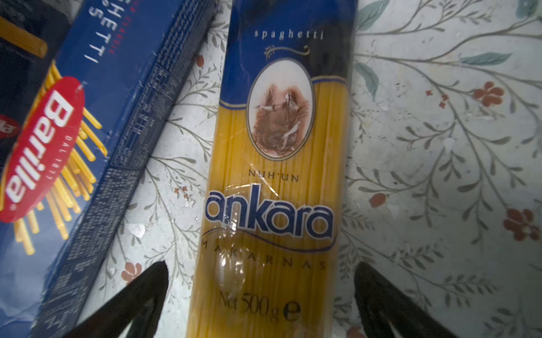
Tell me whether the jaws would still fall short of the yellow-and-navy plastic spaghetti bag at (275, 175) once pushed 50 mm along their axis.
nope

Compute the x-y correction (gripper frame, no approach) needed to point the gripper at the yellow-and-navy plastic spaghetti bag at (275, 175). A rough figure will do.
About 9 mm right and 35 mm up.

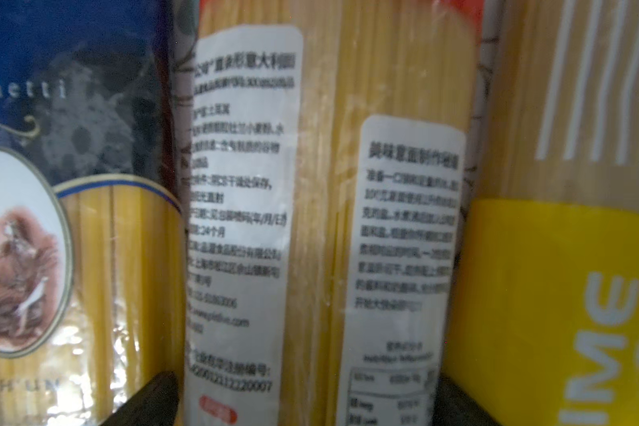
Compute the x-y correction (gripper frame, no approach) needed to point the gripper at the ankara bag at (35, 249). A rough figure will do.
About 75 mm left and 49 mm up.

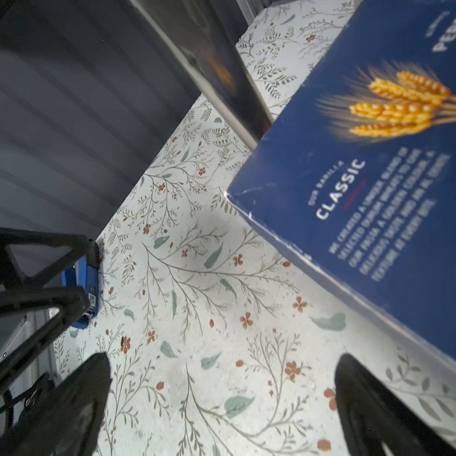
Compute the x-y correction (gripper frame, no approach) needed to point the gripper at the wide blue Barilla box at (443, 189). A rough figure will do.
About 71 mm right and 60 mm up.

